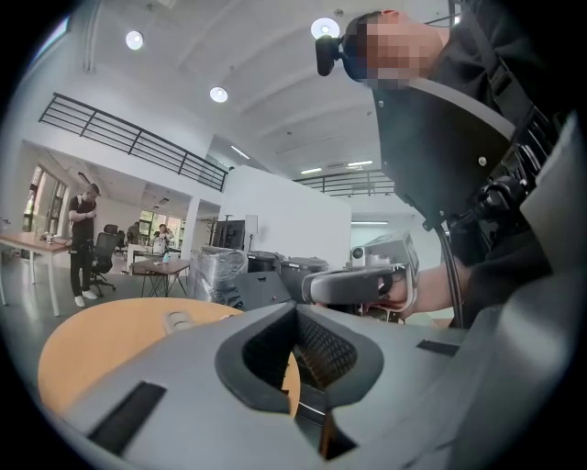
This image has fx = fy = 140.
1. Of point column 341, row 240 and point column 197, row 125, is the latter farther from the camera?
yes
2. Tell me the distance from the viewpoint to point column 187, row 175. Tell me briefly.
That's 3.75 metres.
3. Which object, point column 249, row 257 or point column 404, row 206, has more distance to the camera? Tell me briefly.
Point column 404, row 206 is further.
4. how far apart point column 404, row 206 and point column 305, row 166
Tell me briefly.
Somewhere around 5.80 metres.
5. Please verify whether the lens is less than 3 metres from point column 305, row 166.
no
6. Find the depth of point column 193, row 306. Tell me briefly.
0.79 metres from the camera.
7. What is the true 3D distance from point column 197, row 125 to point column 249, row 257? Tell me briefly.
I get 5.43 metres.
8. What distance is there between point column 193, row 306 and point column 341, row 240? Tell me briefly.
My estimate is 2.41 metres.
